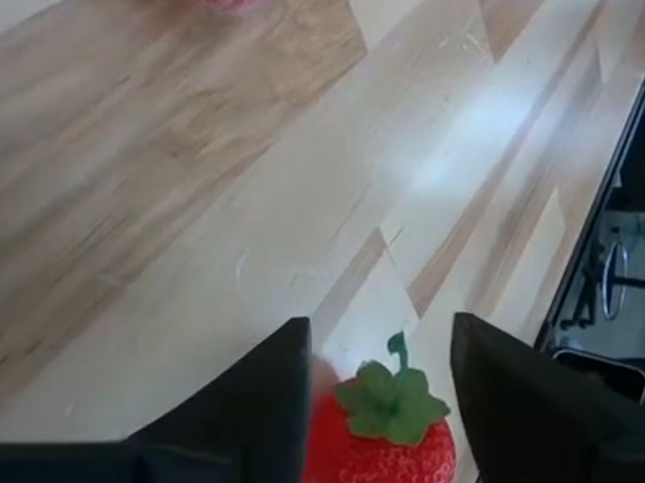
Point 40,425 or the strawberry seen at 376,449, farther from camera? The strawberry seen at 376,449.
Depth of point 475,273 from the viewer (cm)? 21.8 centimeters.
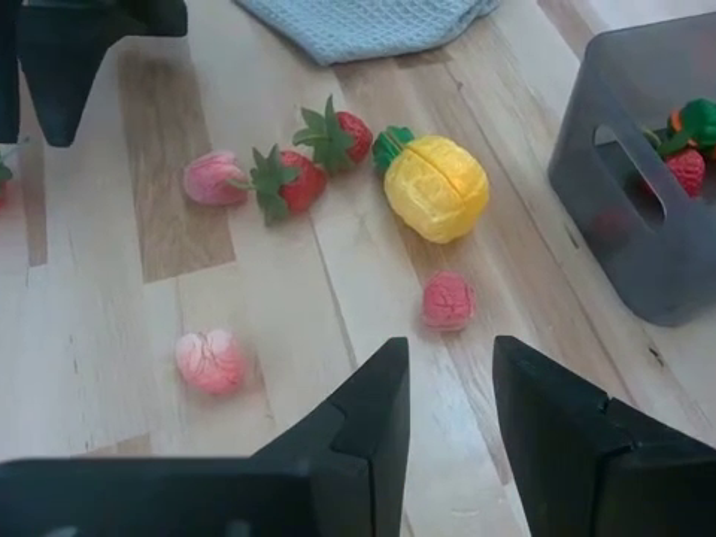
Point 519,33 or point 434,360, farther from camera? Point 519,33.
Depth of point 46,188 from the viewer (cm)? 28.3 centimeters.
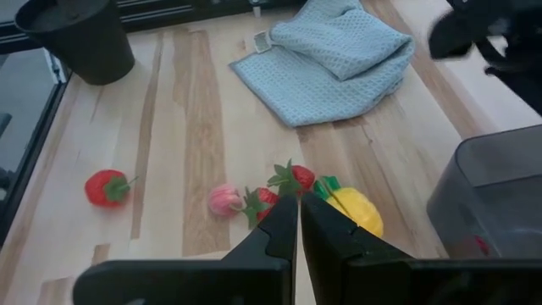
The yellow lemon seen at 356,210 or the strawberry seen at 295,179, farther from camera? The strawberry.
Depth of point 197,240 from the viewer (cm)? 26.4 centimeters.
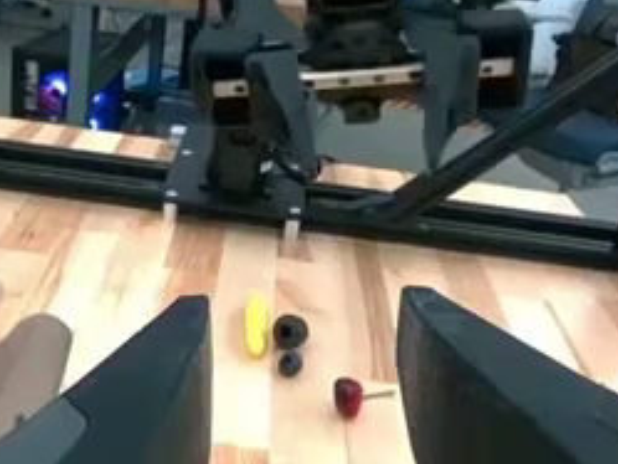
Point 112,430 or the dark berry seen at 289,331, farther from camera? The dark berry seen at 289,331.
Depth of point 122,23 from the viewer (cm)? 264.4 centimeters.
